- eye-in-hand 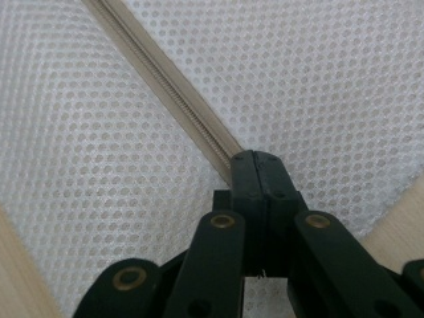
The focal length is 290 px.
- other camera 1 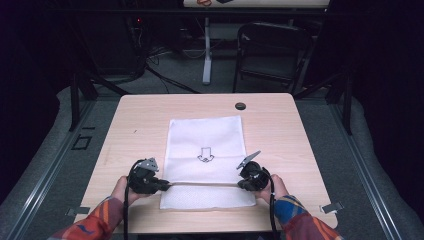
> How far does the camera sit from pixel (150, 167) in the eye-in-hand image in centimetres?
About 10.0 cm.
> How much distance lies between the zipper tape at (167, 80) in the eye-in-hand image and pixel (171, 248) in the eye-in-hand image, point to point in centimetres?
About 5.9 cm.
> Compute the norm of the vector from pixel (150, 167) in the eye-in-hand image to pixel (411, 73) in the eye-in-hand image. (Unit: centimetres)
About 9.5 cm.
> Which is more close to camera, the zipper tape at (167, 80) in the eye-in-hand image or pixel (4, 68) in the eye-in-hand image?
The zipper tape at (167, 80) in the eye-in-hand image.
